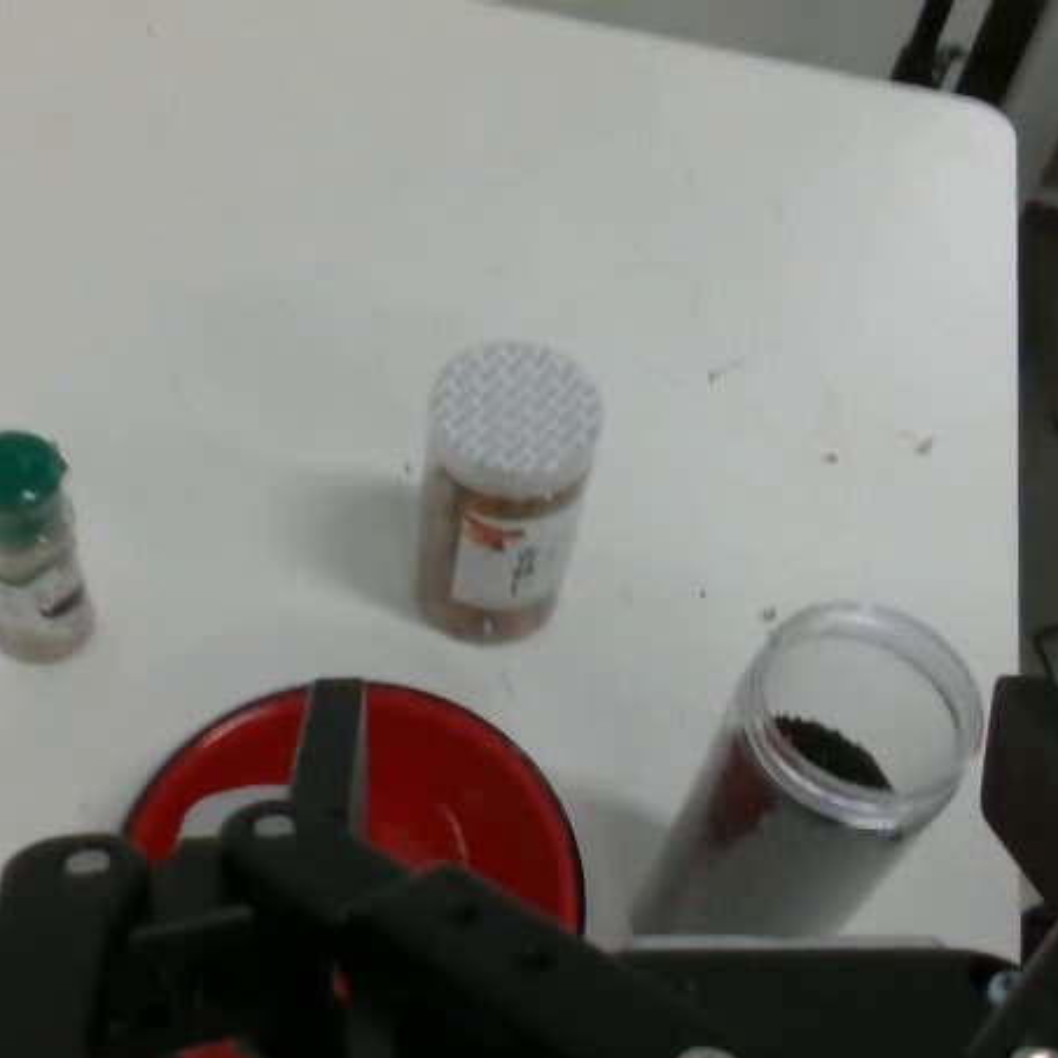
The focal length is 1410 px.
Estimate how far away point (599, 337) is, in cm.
70.0
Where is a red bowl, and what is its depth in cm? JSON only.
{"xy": [458, 795], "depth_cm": 50.9}
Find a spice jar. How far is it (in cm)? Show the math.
Pixel: (517, 409)
Edges: (424, 486), (581, 498)
Span in pixels = √((581 - 424)² + (498 - 486)²) = 157 px
Actual span ≈ 5.9 cm
Distance from the camera = focal length × actual span / span in pixels = 1410 × 5.9 / 157 = 53.0 cm
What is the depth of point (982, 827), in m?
0.556
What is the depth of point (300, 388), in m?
0.667
